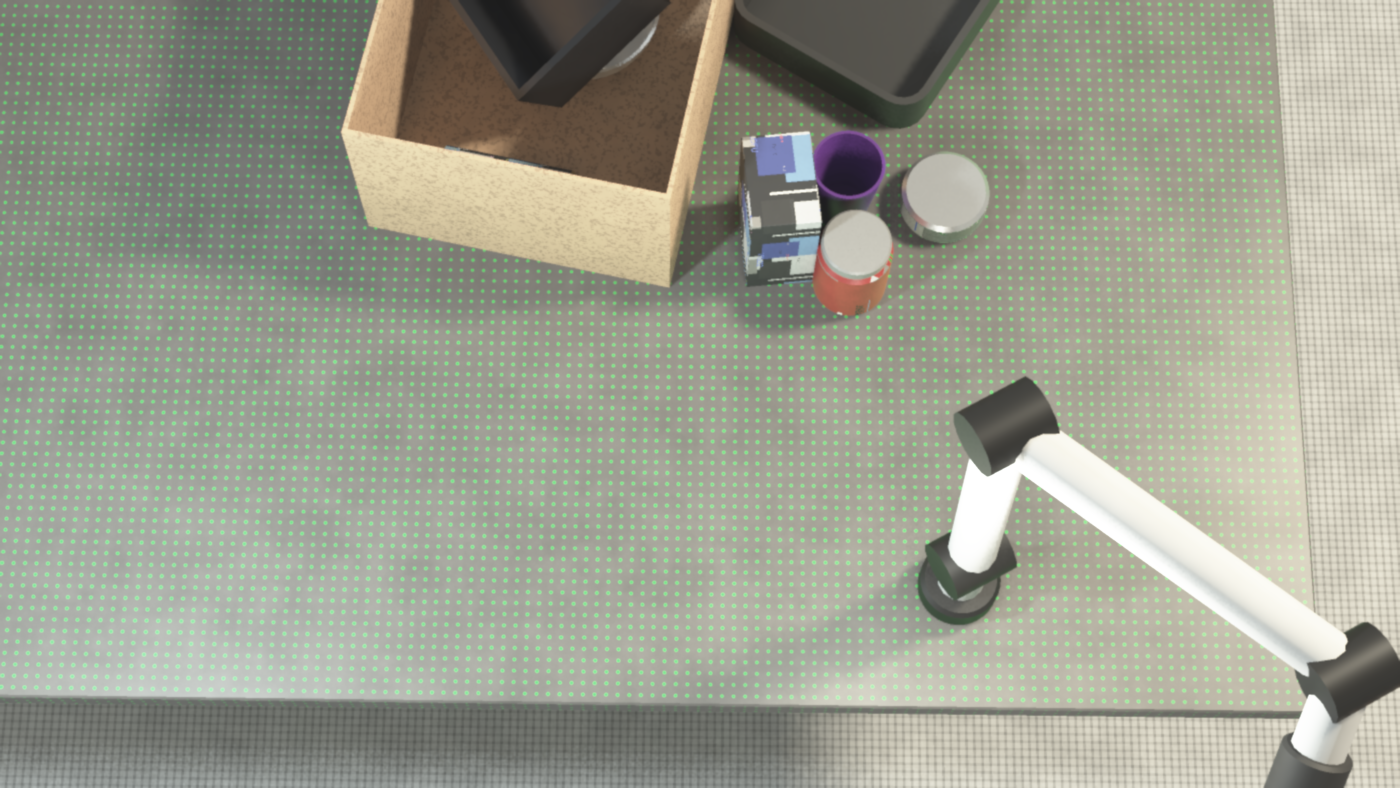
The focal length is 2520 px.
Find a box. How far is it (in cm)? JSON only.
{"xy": [778, 208], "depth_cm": 230.6}
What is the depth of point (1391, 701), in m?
3.28
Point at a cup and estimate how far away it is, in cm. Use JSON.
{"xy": [847, 172], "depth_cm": 245.3}
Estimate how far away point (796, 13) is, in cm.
253.5
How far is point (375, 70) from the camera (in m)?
2.32
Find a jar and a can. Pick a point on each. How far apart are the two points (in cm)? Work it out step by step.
Jar: at (852, 262), depth ≈ 233.8 cm
Can: at (944, 197), depth ≈ 243.9 cm
Difference in the image plane ≈ 11.7 cm
Depth difference = 243.9 − 233.8 = 10.1 cm
Distance = √(difference in the image plane² + depth difference²) = √(11.7² + 10.1²) = 15.5 cm
